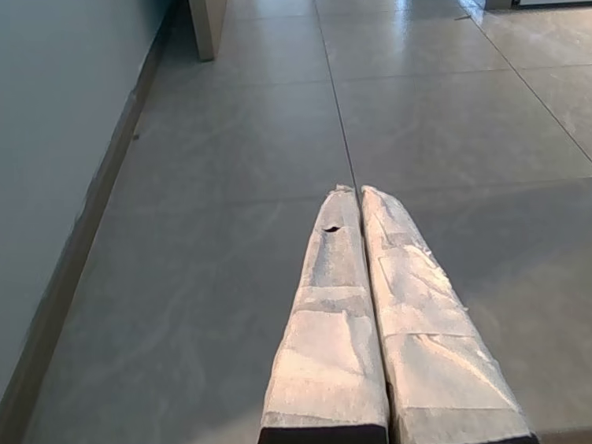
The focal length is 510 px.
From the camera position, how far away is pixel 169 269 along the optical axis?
108.1 centimetres

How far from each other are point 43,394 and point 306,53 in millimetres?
1449

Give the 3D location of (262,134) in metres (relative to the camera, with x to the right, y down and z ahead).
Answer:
(-0.095, -0.249, 1.473)

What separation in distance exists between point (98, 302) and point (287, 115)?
804 millimetres

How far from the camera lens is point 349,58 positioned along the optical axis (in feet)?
6.05

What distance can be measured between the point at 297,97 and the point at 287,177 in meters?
0.44

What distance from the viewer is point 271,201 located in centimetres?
123.4

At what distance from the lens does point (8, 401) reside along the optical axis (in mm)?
800

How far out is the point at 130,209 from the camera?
4.076 ft

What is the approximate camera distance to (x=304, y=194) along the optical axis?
49.20 inches

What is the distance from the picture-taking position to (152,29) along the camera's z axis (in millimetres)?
1875

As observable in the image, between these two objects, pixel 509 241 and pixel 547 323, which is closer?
pixel 547 323

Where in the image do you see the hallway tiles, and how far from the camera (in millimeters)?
(439, 121), 1478 millimeters

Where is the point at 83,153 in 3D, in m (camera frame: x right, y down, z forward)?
(-0.484, -0.157, 1.186)

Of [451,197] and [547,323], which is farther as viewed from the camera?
[451,197]

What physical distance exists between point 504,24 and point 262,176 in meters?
1.33

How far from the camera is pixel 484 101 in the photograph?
5.095 feet

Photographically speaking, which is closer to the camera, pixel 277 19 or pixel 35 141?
pixel 35 141
